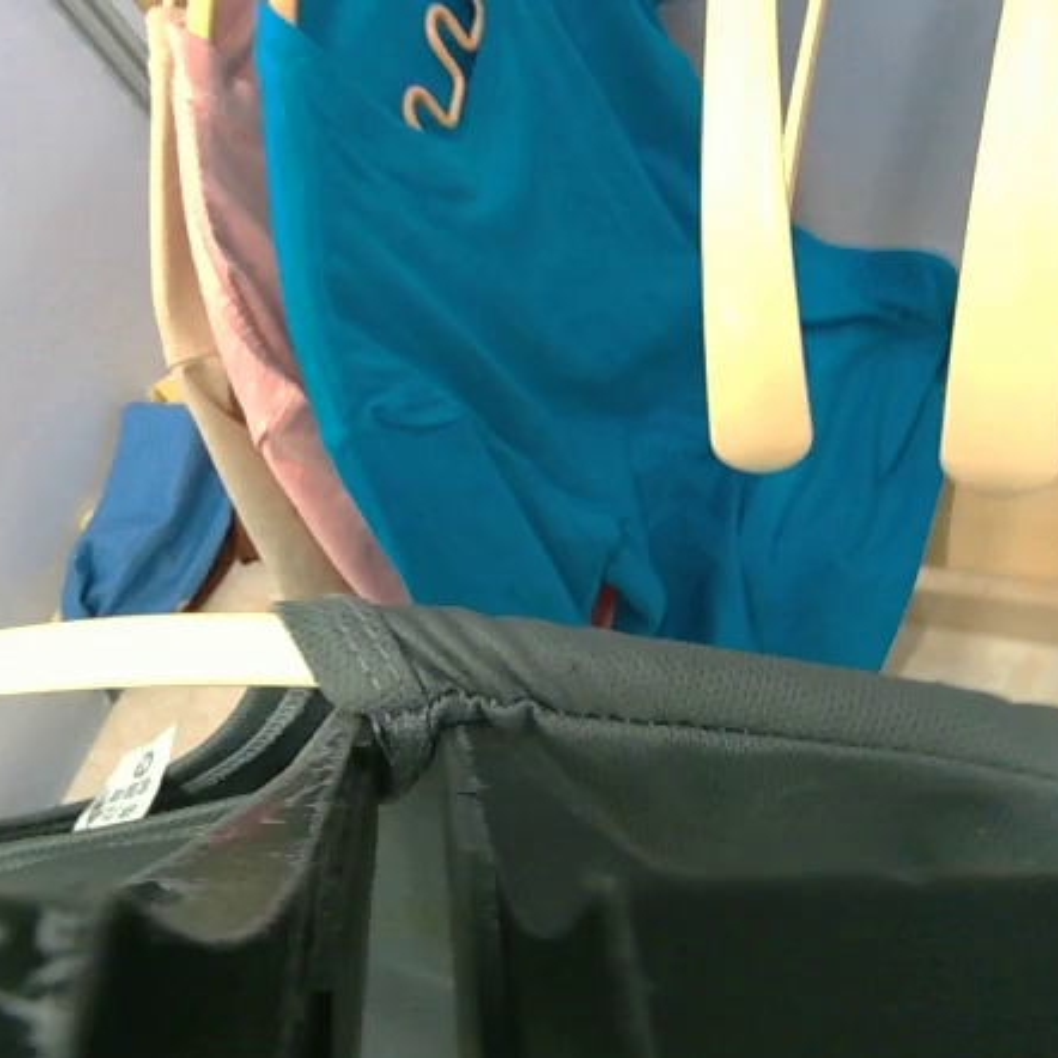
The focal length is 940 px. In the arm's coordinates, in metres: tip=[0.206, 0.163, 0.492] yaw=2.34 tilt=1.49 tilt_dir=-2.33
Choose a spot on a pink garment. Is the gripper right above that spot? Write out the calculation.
Pink garment: at (216, 96)
Where the gripper would land: (414, 709)
Error right in the image ~ -0.100 m
Error up in the image ~ 0.298 m
Image right, in the arm's axes = (cos(yaw), sin(yaw)) = (cos(2.34), sin(2.34)) = (-0.696, 0.718)
Image up, in the arm's axes = (-sin(yaw), cos(yaw)) = (-0.718, -0.696)
Move = error right * image right + error up * image up = -0.100 * (-0.696, 0.718) + 0.298 * (-0.718, -0.696) = (-0.144, -0.279) m
Target = tip + move = (0.206, 0.163) + (-0.144, -0.279) = (0.062, -0.116) m
Distance to move = sqrt((-0.144)**2 + (-0.279)**2) = 0.314 m
Lined up (within 0.02 m)? 0.314 >= 0.02, so no
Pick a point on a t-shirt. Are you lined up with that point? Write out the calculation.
T-shirt: at (494, 293)
Where the gripper would land: (414, 709)
Error right in the image ~ -0.045 m (measured in the arm's xy plane; from this camera angle, the point appears right of the landing spot)
Error up in the image ~ 0.315 m
Image right, in the arm's axes = (cos(yaw), sin(yaw)) = (cos(2.34), sin(2.34)) = (-0.696, 0.718)
Image up, in the arm's axes = (-sin(yaw), cos(yaw)) = (-0.718, -0.696)
Move = error right * image right + error up * image up = -0.045 * (-0.696, 0.718) + 0.315 * (-0.718, -0.696) = (-0.195, -0.252) m
Target = tip + move = (0.206, 0.163) + (-0.195, -0.252) = (0.011, -0.089) m
Distance to move = sqrt((-0.195)**2 + (-0.252)**2) = 0.319 m
Lined up (within 0.02 m)? 0.319 >= 0.02, so no
